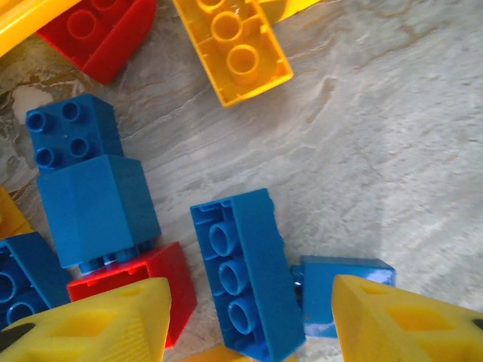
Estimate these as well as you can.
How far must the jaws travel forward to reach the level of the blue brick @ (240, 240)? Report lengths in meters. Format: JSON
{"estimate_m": 0.026}
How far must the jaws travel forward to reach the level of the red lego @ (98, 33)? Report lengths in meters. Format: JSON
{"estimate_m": 0.075}
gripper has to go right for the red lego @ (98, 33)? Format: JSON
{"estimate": false}
